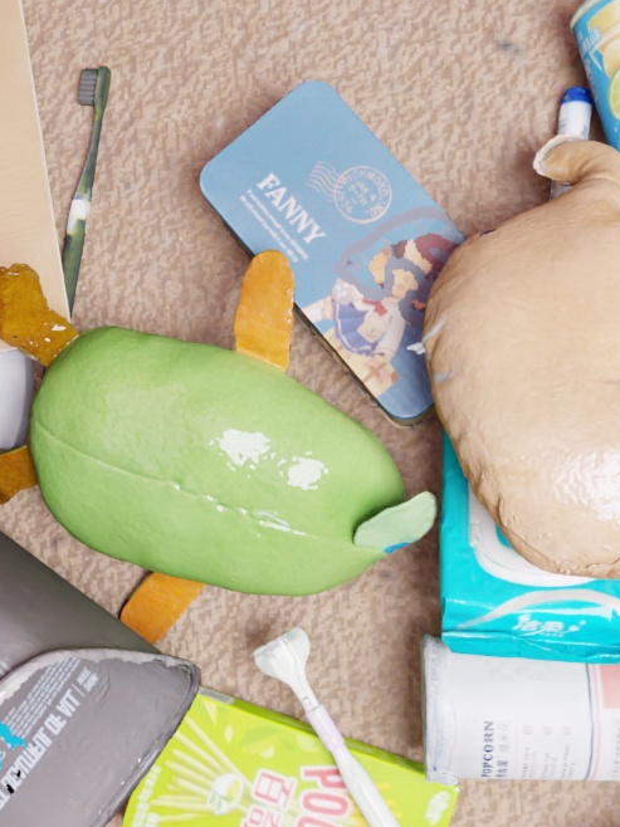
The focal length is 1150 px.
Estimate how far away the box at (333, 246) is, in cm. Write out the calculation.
Edge pixels: (218, 153), (432, 407)
True size ≈ 17.0 cm
Size in pixels = √((432 - 218)² + (407 - 153)²) = 332 px
Depth = focal length · true size / size in pixels = 1150 · 17.0 / 332 = 58.9 cm
